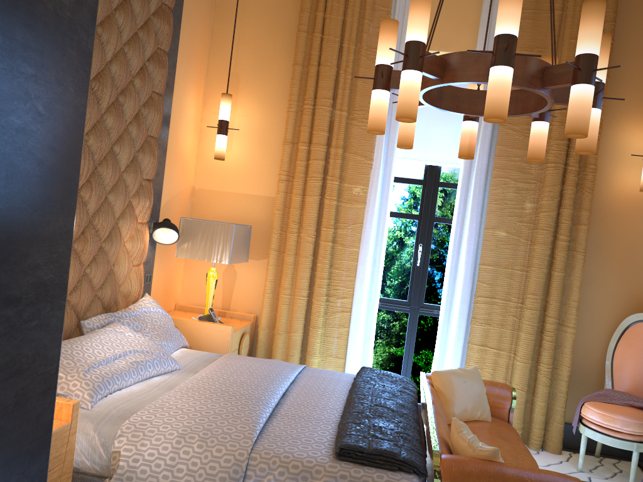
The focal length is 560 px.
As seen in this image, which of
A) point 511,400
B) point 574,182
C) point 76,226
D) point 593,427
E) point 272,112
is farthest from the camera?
point 272,112

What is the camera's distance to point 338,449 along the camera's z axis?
2.25 meters

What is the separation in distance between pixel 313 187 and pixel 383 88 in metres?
1.83

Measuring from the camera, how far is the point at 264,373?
10.4ft

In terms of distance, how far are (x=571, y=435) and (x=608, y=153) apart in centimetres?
221

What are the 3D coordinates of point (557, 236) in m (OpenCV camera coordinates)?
(1.78, -0.12, 4.19)

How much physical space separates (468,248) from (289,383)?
1.89 meters

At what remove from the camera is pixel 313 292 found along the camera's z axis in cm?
446

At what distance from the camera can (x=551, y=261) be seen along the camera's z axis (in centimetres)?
424

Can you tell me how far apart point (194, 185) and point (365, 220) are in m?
1.51

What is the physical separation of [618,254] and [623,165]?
0.69 metres

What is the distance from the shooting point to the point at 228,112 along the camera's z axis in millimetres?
4499

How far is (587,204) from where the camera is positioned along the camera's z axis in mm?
4140

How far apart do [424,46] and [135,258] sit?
94.2 inches

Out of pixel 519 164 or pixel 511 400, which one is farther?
pixel 519 164

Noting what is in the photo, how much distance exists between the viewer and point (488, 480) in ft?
7.13

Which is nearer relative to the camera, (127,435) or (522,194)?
(127,435)

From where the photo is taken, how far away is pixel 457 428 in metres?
2.46

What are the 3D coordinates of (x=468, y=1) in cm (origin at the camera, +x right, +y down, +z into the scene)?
(117, -200, 443)

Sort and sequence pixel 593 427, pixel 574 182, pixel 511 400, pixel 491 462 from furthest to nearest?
pixel 574 182
pixel 593 427
pixel 511 400
pixel 491 462

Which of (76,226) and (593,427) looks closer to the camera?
(76,226)

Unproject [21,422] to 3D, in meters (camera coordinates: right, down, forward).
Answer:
(-0.49, 0.28, 0.91)

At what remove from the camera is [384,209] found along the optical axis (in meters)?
4.46
